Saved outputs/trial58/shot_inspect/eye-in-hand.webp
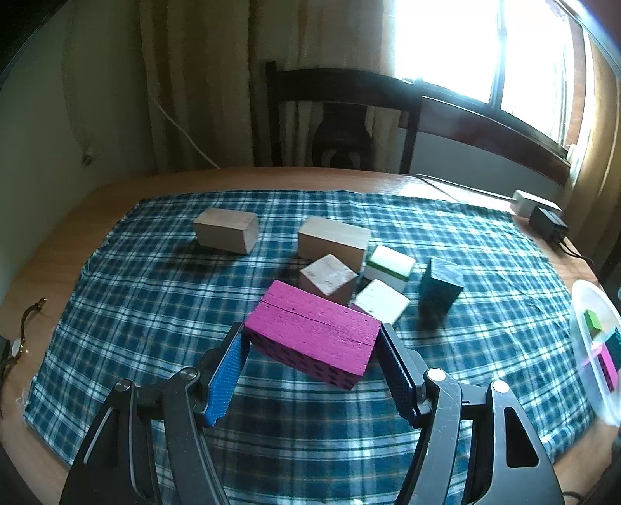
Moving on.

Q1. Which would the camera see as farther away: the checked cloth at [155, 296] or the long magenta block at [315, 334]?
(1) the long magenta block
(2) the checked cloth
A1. (2)

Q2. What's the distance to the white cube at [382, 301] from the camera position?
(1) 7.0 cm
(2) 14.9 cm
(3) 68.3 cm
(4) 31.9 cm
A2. (2)

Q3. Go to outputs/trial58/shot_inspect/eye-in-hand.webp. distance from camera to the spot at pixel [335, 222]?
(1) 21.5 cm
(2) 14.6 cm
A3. (1)

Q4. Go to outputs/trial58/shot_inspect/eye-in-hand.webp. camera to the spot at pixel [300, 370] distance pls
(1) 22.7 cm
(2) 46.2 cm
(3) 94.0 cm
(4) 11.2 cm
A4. (4)

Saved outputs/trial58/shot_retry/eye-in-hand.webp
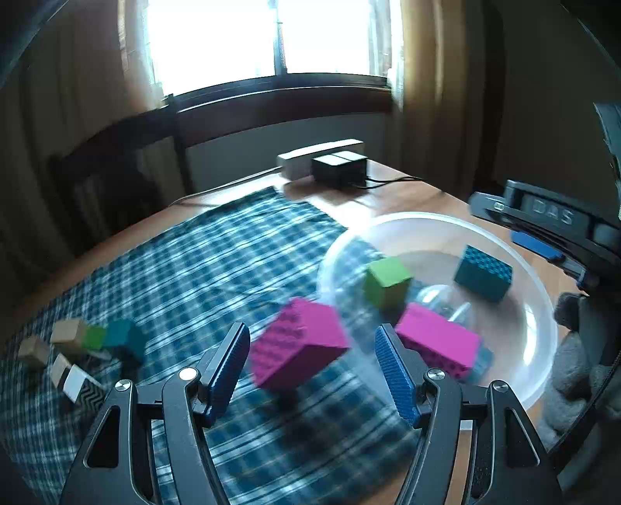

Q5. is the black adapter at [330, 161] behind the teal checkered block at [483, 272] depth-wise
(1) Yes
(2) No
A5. (1)

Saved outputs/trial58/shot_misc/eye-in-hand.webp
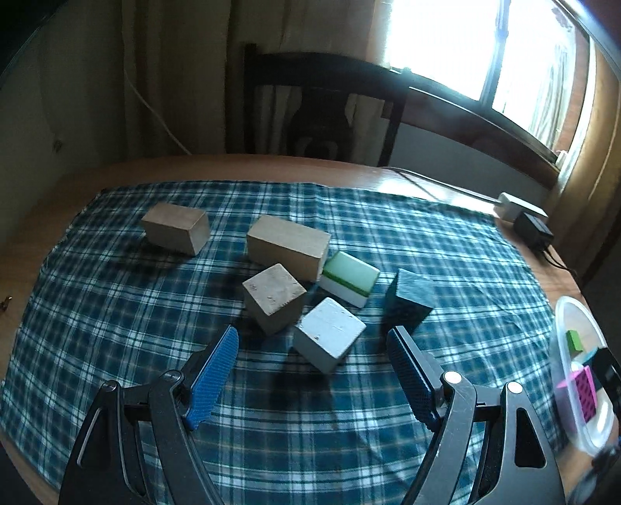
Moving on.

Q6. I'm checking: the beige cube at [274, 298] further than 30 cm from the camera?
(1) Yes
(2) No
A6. (2)

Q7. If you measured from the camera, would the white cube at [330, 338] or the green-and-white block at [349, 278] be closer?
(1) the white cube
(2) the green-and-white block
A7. (1)

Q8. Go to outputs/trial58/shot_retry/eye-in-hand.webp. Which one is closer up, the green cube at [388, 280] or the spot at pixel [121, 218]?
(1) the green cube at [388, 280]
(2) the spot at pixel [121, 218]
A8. (1)

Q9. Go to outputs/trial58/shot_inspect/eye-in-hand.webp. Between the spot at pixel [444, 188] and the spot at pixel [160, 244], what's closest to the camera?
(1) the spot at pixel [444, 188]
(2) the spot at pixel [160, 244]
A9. (2)

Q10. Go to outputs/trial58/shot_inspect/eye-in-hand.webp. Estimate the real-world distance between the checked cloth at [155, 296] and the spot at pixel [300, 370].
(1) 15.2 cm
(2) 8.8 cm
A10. (1)

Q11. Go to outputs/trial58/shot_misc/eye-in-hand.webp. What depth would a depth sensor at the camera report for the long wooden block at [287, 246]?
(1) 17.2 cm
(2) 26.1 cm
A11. (1)

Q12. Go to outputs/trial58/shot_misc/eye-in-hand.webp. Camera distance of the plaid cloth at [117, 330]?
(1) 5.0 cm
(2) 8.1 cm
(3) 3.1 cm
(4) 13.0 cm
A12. (4)

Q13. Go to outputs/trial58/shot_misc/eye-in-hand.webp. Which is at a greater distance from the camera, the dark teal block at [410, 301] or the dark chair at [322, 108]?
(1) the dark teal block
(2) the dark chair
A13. (2)

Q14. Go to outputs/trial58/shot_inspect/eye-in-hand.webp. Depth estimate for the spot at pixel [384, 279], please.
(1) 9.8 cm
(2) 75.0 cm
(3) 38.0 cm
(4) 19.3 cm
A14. (4)

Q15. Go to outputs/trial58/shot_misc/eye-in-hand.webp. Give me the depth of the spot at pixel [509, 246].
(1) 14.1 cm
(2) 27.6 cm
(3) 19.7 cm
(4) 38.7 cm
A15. (2)

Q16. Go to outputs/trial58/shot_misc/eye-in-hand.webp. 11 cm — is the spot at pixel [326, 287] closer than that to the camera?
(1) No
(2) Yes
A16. (1)

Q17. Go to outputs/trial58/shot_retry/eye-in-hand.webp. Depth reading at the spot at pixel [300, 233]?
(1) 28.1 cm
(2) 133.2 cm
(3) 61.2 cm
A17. (1)

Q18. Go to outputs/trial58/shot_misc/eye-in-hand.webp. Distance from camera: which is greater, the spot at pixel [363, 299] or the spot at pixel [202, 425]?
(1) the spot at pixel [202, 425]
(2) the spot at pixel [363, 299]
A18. (2)

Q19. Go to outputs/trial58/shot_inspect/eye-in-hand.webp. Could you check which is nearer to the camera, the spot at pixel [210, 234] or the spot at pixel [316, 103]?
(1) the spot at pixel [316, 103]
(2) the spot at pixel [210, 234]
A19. (2)

